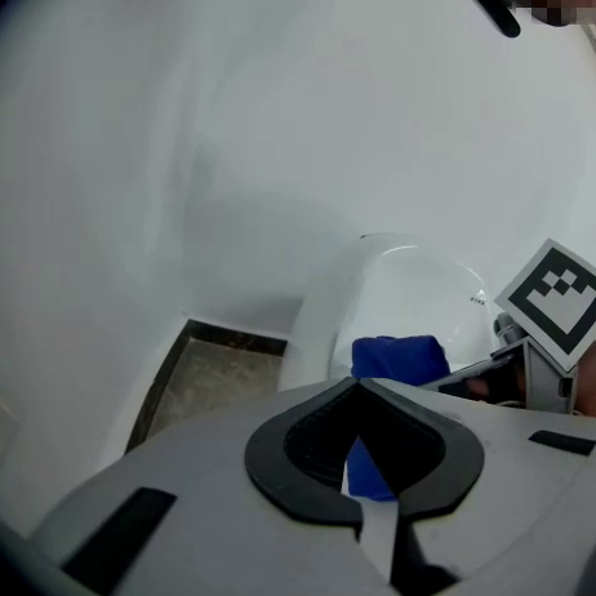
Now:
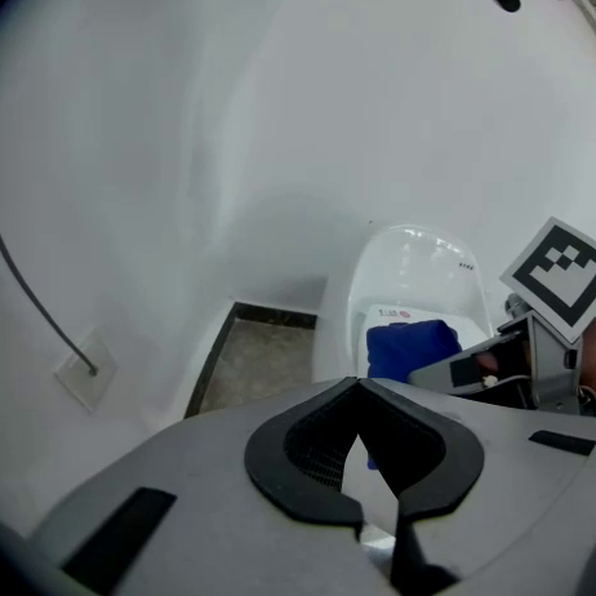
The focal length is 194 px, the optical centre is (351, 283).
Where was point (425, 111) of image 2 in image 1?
[436, 111]
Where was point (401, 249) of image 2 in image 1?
[407, 281]
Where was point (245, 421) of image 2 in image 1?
on the gripper
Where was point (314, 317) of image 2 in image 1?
[283, 343]
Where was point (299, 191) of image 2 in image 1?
[274, 189]
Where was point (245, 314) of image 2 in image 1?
[201, 334]
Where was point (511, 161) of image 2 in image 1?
[519, 181]
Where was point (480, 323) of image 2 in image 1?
hidden
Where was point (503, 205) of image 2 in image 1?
[506, 228]
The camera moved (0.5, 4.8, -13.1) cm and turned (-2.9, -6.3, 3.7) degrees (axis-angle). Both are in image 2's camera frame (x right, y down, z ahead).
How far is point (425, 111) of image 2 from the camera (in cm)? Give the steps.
Same point in image 1: (436, 111)
Lens distortion: too large to triangulate
Depth ≈ 48.6 cm
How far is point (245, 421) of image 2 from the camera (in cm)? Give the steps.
Same point in image 1: it moves with the camera, so can't triangulate
Depth ≈ 5.9 cm
